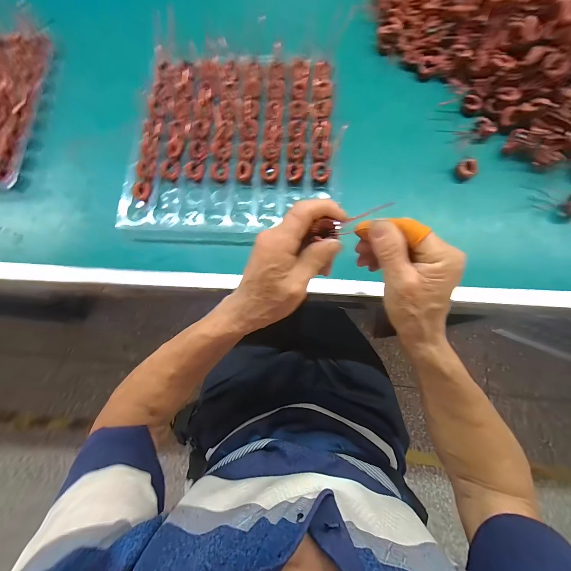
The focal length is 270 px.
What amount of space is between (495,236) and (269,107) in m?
0.35

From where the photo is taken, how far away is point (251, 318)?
244mm

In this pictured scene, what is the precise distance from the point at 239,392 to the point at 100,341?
0.95m

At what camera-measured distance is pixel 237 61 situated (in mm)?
395

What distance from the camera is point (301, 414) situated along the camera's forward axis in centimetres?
37.5

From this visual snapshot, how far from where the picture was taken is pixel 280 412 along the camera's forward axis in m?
0.37

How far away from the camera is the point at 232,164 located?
0.37 metres

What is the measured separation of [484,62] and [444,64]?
1.90 inches

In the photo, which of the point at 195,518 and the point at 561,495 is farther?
the point at 561,495

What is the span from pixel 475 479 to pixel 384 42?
22.85 inches

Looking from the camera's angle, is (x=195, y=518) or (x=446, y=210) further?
(x=446, y=210)

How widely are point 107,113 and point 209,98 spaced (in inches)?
7.65

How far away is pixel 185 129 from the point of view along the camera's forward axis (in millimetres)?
372

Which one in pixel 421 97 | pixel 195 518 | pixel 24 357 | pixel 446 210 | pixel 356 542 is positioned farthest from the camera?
pixel 24 357

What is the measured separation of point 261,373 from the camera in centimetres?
41.0

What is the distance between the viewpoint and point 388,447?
1.289 ft

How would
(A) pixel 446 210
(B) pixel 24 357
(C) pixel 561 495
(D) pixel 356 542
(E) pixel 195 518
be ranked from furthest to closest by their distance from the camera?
1. (B) pixel 24 357
2. (C) pixel 561 495
3. (A) pixel 446 210
4. (E) pixel 195 518
5. (D) pixel 356 542

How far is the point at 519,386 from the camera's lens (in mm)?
952

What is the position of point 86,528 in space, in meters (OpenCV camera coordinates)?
(-0.140, 0.171, 0.190)

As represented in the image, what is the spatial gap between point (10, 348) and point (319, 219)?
1.67 m

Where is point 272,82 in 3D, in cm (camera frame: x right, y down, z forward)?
(-1.9, -29.1, 38.9)

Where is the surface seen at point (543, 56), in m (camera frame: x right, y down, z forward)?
(0.310, -0.274, 0.325)

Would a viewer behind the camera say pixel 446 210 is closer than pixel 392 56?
Yes
